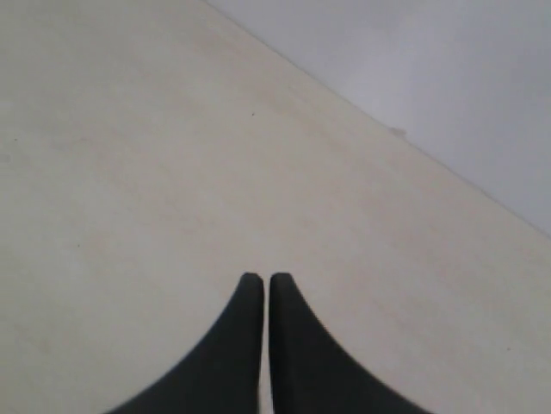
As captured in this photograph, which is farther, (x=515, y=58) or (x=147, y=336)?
(x=515, y=58)

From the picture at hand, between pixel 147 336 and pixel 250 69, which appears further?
pixel 250 69

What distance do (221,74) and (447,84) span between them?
27.4 centimetres

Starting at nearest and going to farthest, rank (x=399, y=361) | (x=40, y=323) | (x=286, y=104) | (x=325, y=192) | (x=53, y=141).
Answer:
(x=40, y=323)
(x=399, y=361)
(x=53, y=141)
(x=325, y=192)
(x=286, y=104)

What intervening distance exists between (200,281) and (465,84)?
14.01 inches

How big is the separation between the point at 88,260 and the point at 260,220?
6.03 inches

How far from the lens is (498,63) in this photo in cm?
44.2

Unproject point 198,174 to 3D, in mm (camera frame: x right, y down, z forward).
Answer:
(-76, -15, 424)

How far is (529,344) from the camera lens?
1.305ft

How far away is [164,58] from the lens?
53.9cm

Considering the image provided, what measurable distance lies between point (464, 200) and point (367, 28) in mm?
237

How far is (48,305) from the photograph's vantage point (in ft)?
0.99

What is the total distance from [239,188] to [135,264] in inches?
5.11

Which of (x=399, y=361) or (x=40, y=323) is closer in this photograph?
(x=40, y=323)

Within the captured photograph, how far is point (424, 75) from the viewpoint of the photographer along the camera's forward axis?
0.50 m

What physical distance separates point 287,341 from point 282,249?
31.2 cm

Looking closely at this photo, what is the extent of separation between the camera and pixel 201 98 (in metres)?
0.51

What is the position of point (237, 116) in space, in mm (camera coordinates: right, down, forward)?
(-44, -86, 501)

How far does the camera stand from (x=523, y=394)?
362 millimetres

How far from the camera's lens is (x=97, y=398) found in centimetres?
27.3

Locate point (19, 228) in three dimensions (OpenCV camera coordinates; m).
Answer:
(-0.198, 0.031, 0.334)

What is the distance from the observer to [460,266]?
440 mm

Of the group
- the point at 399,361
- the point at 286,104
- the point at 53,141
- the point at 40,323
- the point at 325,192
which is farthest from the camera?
the point at 286,104
